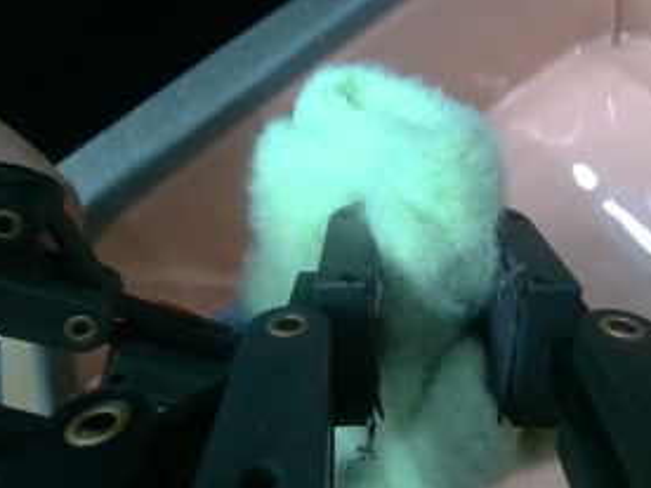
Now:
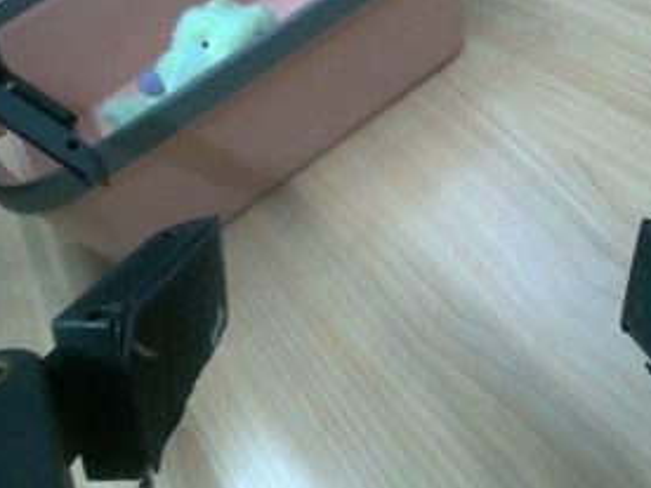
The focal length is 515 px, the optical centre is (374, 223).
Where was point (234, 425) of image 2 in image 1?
out of view
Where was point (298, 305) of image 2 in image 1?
out of view
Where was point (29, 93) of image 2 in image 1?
moved
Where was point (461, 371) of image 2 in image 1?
out of view
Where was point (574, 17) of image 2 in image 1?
out of view
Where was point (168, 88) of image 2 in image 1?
hidden
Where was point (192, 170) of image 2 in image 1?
out of view
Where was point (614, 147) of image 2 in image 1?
out of view
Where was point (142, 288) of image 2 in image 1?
on the gripper
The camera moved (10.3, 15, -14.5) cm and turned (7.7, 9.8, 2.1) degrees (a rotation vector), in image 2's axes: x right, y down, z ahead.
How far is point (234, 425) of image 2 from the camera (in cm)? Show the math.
Same point in image 1: out of view, so can't triangulate
Estimated depth ≈ 22.1 cm
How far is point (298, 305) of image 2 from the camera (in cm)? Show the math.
Same point in image 1: out of view, so can't triangulate
Estimated depth ≈ 24.6 cm
